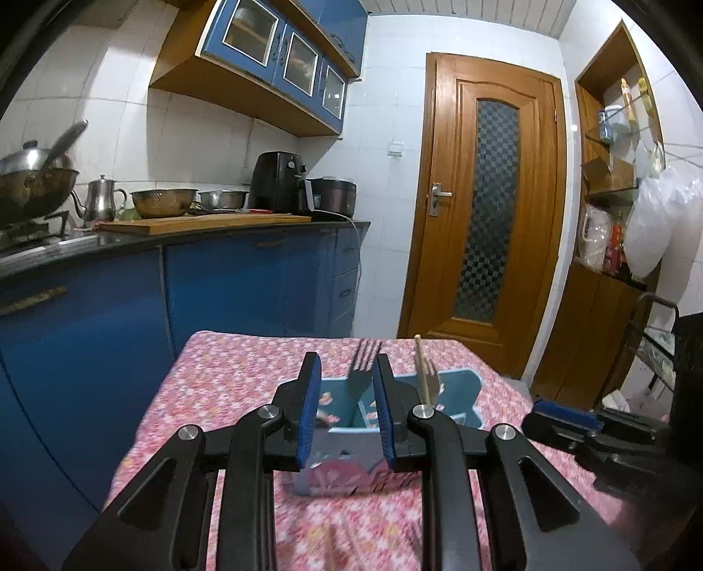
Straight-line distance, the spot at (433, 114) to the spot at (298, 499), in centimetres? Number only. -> 165.8
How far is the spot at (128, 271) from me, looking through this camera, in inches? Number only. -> 14.0
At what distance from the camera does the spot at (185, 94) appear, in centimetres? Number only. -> 70.4
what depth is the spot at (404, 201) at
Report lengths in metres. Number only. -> 1.447
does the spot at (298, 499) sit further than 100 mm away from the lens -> yes
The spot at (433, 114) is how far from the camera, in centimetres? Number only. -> 122.3
